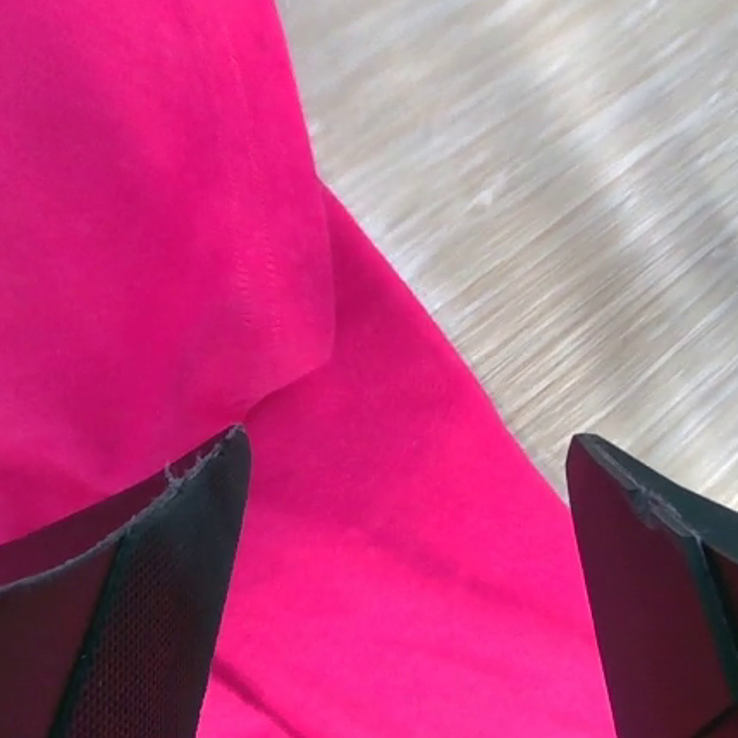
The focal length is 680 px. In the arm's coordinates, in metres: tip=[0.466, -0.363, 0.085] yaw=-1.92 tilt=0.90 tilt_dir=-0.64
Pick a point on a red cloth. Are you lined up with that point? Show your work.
Red cloth: pixel (401, 528)
Going straight down, the gripper lands at: (348, 414)
Offset right in the image: about 0.018 m
Offset up in the image: about -0.037 m
Image right, in the arm's axes = (cos(yaw), sin(yaw)) = (cos(-1.92), sin(-1.92)) = (-0.342, -0.940)
Image up, in the arm's axes = (-sin(yaw), cos(yaw)) = (0.940, -0.342)
Move = offset right * image right + offset up * image up = 0.018 * (-0.342, -0.940) + (-0.037) * (0.940, -0.342) = (-0.041, -0.004) m
Goal = tip + move = (0.466, -0.363) + (-0.041, -0.004) = (0.425, -0.367) m
Distance to move = sqrt((-0.041)^2 + (-0.004)^2) = 0.041 m
Lined up (within 0.02 m)? 0.041 >= 0.02, so no
